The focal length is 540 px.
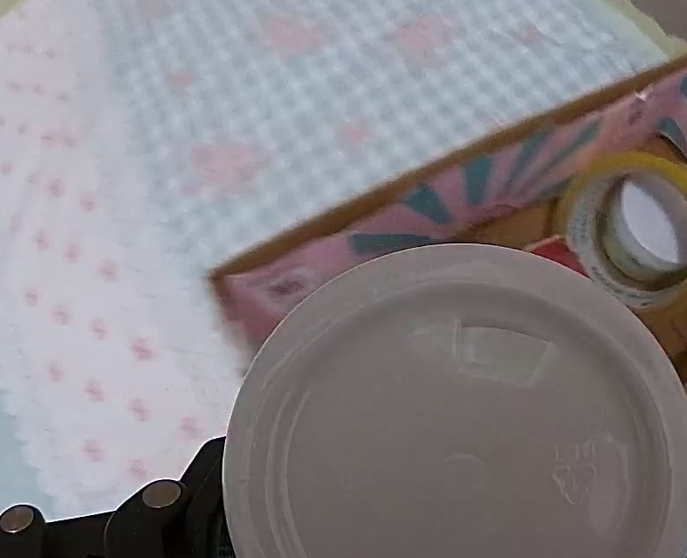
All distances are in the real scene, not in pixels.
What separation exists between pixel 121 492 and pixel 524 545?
0.31m

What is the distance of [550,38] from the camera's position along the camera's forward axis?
14.37 inches

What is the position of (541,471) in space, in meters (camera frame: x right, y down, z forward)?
(0.025, 0.026, 0.064)

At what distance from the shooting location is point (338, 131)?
359 millimetres

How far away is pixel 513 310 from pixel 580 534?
1.29 inches

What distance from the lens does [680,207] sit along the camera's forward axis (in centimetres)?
24.3

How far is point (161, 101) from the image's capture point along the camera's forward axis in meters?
0.39

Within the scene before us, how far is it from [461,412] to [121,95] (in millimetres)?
415

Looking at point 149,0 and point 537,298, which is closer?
point 537,298

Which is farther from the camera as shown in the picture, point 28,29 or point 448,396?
point 28,29

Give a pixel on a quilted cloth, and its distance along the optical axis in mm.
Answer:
[125, 136], 381 mm

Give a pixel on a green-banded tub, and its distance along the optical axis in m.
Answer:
(463,473), 0.065 m

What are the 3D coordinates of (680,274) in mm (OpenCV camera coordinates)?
(180, -1, 249)

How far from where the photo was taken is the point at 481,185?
260 millimetres

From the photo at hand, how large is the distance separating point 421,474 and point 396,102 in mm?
332

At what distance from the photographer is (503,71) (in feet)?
1.18

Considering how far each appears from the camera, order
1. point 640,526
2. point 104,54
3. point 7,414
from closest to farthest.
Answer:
point 640,526, point 7,414, point 104,54

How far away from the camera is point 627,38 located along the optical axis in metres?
0.35

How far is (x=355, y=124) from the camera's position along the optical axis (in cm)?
35.9
